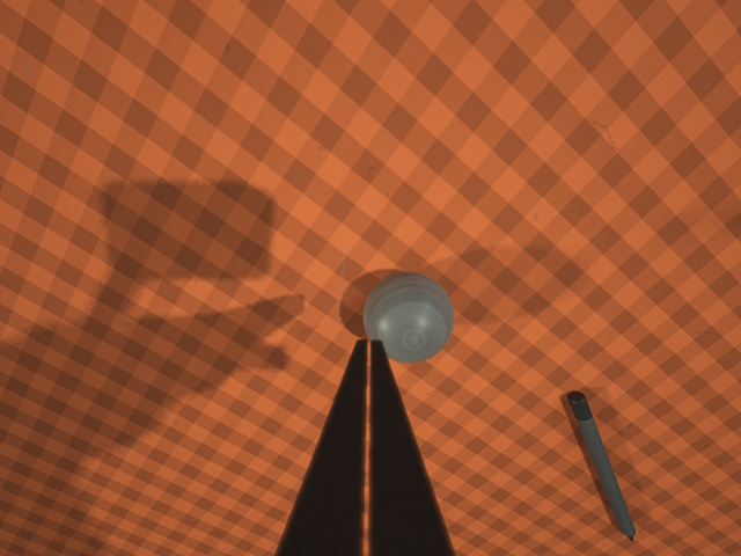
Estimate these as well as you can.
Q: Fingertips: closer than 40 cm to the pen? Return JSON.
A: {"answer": true}
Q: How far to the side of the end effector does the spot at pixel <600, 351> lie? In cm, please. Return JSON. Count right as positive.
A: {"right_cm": 12.5}
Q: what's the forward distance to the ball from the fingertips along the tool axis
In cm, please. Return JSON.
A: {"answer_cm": 3.0}
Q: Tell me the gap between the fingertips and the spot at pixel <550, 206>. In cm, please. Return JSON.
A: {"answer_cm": 11.1}
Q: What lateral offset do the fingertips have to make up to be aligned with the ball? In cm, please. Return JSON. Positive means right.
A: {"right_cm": 1.5}
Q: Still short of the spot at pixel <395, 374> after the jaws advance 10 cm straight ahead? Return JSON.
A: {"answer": false}
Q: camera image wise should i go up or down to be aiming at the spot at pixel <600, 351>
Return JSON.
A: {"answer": "down"}
